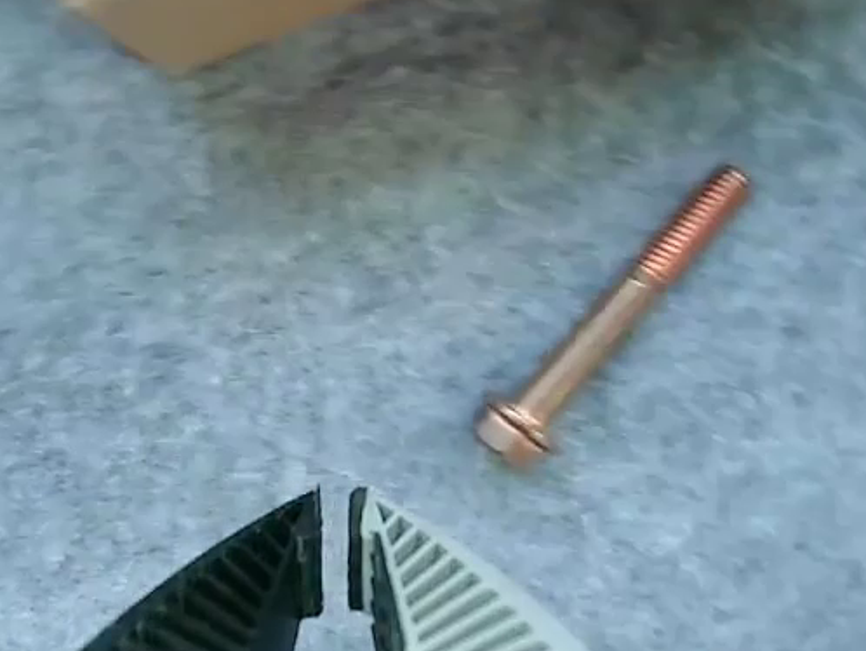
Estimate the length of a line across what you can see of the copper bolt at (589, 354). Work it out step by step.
Real size ≈ 7.2 cm
Opposite edges: (497, 451), (746, 191)
Size in pixels = sqrt((746 - 497)^2 + (451 - 191)^2) = 360 px
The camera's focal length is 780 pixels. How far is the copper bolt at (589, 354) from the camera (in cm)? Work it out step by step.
Distance = focal length * real size / size in pixels = 780 * 7.2 / 360 = 15.6 cm
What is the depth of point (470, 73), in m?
0.158
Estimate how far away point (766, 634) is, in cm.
18.0
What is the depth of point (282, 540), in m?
0.120
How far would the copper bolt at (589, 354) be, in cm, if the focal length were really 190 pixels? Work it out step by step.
Distance = focal length * real size / size in pixels = 190 * 7.2 / 360 = 3.8 cm
